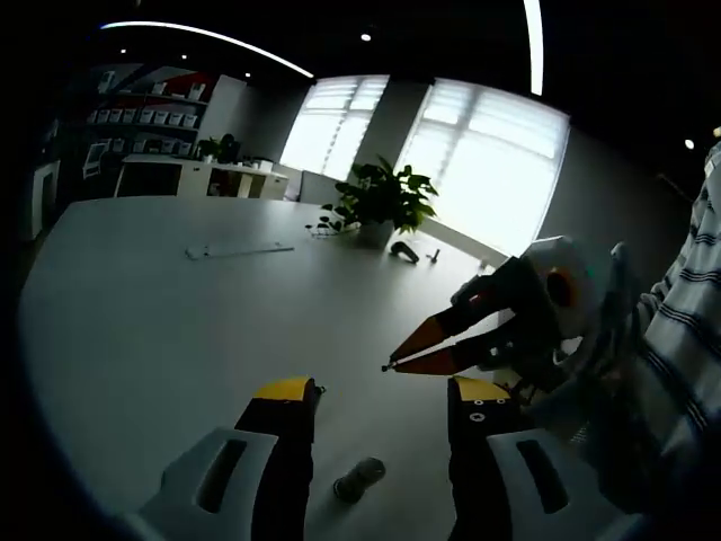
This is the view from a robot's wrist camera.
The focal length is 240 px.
Question: How far into the scene is the spot at pixel [346, 147], counting from the camera?
Answer: Seen from the camera, the spot at pixel [346, 147] lies at a depth of 3.025 meters.

Question: depth of the spot at pixel [355, 97]
Answer: The camera sees the spot at pixel [355, 97] at a depth of 2.851 meters.

Question: Depth of the spot at pixel [337, 76] from the viewer?
Answer: The range from the camera to the spot at pixel [337, 76] is 2.908 meters.

Question: From the camera, how far is the spot at pixel [385, 395]?
Answer: The image puts the spot at pixel [385, 395] at a depth of 0.279 meters.

Question: Along the viewing direction, how far away is the spot at pixel [183, 313]?
Answer: In this image, the depth of the spot at pixel [183, 313] is roughly 0.250 meters.

Question: In terms of depth, which comes first from the camera: the spot at pixel [394, 397] or the spot at pixel [353, 445]?
Answer: Of the spot at pixel [394, 397] and the spot at pixel [353, 445], the one in front from the camera's view is the spot at pixel [353, 445].

Question: Measure the spot at pixel [353, 445] to the spot at pixel [337, 76], straight line.
Answer: The straight-line distance between the spot at pixel [353, 445] and the spot at pixel [337, 76] is 4.460 meters.

